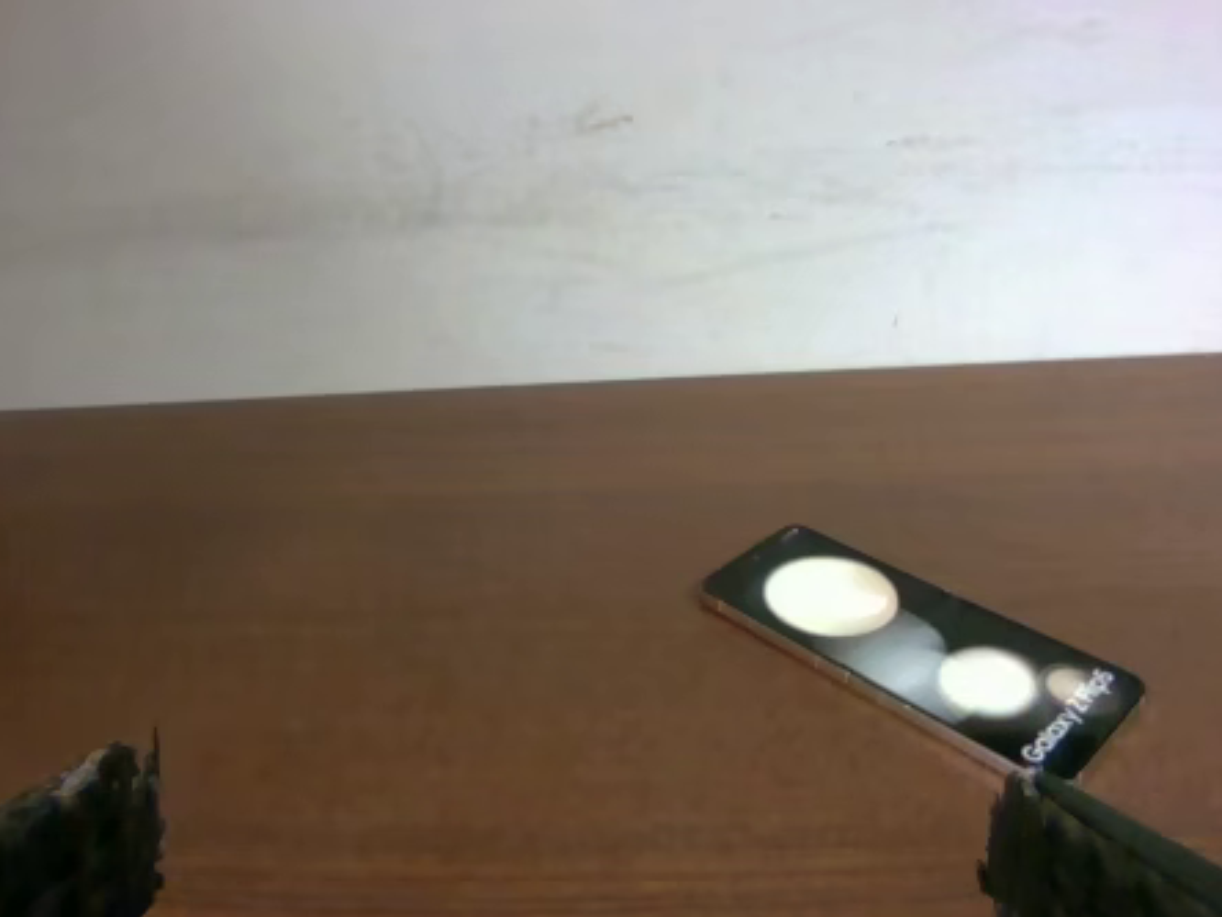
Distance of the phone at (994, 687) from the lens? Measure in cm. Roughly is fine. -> 34
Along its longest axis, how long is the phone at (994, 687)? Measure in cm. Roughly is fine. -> 17
